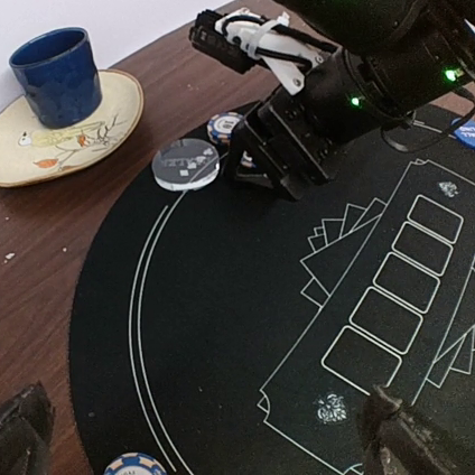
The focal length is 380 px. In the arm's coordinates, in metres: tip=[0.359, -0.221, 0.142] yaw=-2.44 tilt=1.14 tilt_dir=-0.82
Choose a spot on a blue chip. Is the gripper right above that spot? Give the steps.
Blue chip: pixel (472, 133)
Where the gripper would land: (232, 454)
Offset right in the picture ≈ 0.272 m
Offset up in the picture ≈ 0.260 m
Picture right, in the arm's axes = (cos(yaw), sin(yaw)) = (cos(-2.44), sin(-2.44)) = (-0.764, -0.645)
Picture up, in the arm's axes = (-sin(yaw), cos(yaw)) = (0.645, -0.764)
Move = offset right × picture right + offset up × picture up = 0.272 × (-0.764, -0.645) + 0.260 × (0.645, -0.764) = (-0.040, -0.374) m
Goal = tip + move = (0.359, -0.221) + (-0.040, -0.374) = (0.319, -0.595) m
Length of the move = √((-0.040)² + (-0.374)²) = 0.376 m
Lined up (within 0.02 m)? 0.376 ≥ 0.02, so no
